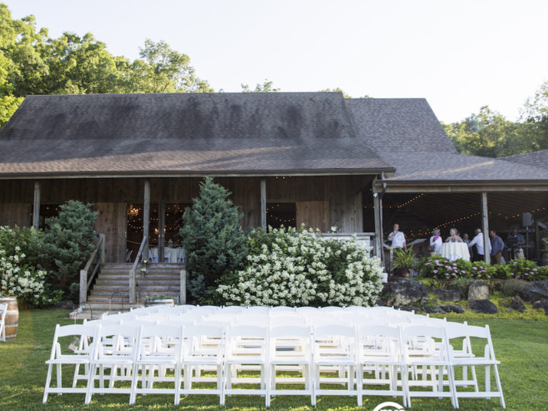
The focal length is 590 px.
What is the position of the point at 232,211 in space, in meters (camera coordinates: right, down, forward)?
(-1.10, 0.15, 15.61)

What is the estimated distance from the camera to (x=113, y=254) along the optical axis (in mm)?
18710

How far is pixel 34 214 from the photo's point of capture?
55.4 ft

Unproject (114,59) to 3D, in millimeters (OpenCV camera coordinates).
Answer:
(-9528, -8734, 34784)

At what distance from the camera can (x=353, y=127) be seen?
2077 cm

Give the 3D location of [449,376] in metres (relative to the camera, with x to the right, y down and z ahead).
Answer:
(1.84, 1.80, 6.41)

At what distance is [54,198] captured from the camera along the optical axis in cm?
1878

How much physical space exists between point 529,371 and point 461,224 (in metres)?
17.1

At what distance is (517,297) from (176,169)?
9311mm

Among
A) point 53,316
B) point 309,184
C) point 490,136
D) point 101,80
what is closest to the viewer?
point 53,316

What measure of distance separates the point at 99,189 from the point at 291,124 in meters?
6.92

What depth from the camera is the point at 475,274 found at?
15646 millimetres

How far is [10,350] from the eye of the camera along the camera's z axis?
31.6 ft

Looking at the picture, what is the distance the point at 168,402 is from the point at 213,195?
31.1 feet

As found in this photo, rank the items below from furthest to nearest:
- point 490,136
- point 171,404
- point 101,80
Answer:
point 490,136, point 101,80, point 171,404

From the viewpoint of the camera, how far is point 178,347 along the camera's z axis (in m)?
6.30

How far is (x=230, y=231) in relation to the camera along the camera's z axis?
600 inches

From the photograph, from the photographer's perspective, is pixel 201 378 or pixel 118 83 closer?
pixel 201 378

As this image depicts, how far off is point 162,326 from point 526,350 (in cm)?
639

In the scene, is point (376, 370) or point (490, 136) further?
point (490, 136)

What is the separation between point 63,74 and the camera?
31.7 m

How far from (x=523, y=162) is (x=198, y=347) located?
15.7 metres

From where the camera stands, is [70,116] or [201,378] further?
[70,116]
